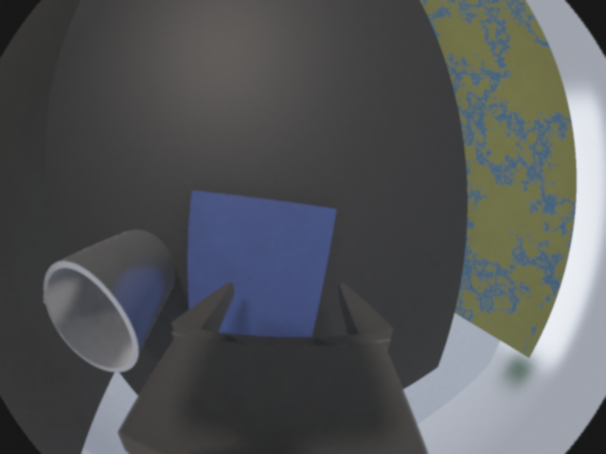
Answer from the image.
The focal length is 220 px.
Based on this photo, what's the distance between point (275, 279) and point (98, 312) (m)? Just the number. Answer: 0.156
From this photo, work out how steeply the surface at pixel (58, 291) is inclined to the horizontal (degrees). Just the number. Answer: 90
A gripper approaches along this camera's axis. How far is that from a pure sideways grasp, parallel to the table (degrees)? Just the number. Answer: 71
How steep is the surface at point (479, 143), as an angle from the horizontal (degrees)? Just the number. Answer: 90
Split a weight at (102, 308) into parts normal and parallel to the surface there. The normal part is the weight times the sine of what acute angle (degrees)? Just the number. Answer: 1
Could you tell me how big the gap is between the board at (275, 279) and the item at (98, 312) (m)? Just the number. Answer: 0.014
